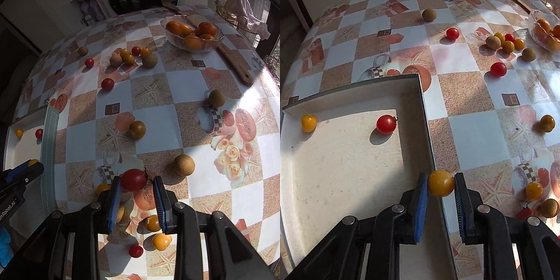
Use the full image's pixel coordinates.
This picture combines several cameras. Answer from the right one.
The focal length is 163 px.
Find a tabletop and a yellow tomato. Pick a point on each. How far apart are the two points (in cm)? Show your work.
Tabletop: at (474, 135), depth ≈ 19.2 cm
Yellow tomato: at (440, 183), depth ≈ 11.3 cm
Gap across the image ≈ 5.3 cm
Depth gap = 19.2 - 11.3 = 7.9 cm
Total distance = sqrt(gap across the image^2 + depth gap^2) = sqrt(5.3^2 + 7.9^2) = 9.5 cm
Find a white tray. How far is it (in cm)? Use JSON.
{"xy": [425, 124], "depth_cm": 16.3}
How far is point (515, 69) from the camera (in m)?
0.231
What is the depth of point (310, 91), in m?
0.198
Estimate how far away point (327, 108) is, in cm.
18.5
